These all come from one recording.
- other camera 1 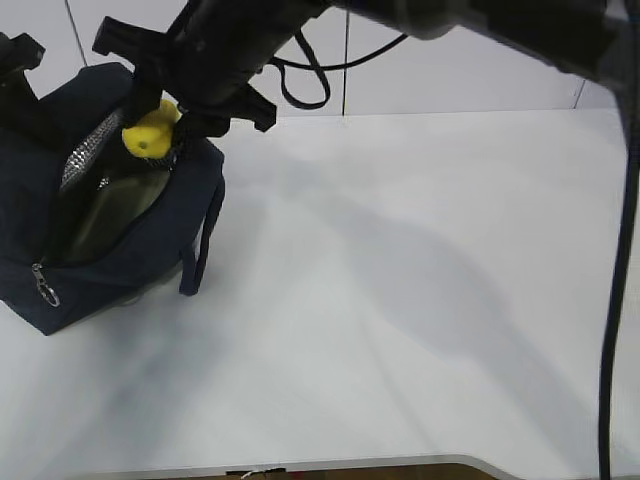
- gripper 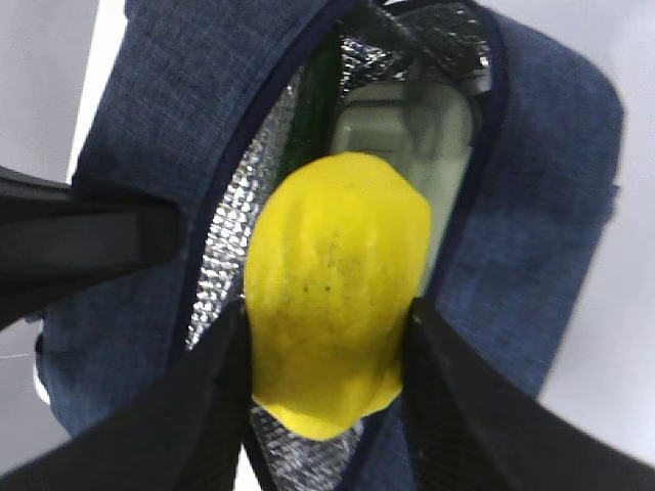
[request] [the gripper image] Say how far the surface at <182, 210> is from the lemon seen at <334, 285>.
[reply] 9.3 centimeters.
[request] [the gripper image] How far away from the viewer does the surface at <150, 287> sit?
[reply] 18.0 centimeters.
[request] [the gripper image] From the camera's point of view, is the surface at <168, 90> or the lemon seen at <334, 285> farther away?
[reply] The surface at <168, 90>.
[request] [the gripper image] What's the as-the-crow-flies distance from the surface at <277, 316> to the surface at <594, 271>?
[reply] 20.8 centimeters.
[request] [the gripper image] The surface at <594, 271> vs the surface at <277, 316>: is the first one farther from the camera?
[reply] Yes.
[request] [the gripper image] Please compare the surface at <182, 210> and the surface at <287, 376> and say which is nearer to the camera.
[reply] The surface at <287, 376>.
